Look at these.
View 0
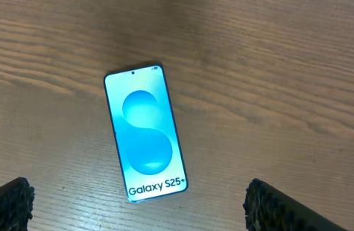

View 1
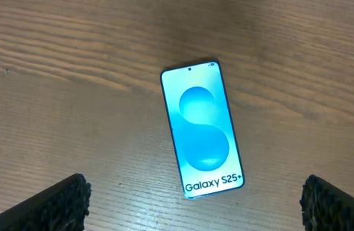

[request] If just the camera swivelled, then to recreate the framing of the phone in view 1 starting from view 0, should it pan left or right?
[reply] Left.
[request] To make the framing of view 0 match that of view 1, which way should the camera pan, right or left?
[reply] Left.
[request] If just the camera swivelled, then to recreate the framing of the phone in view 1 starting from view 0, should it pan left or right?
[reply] Left.
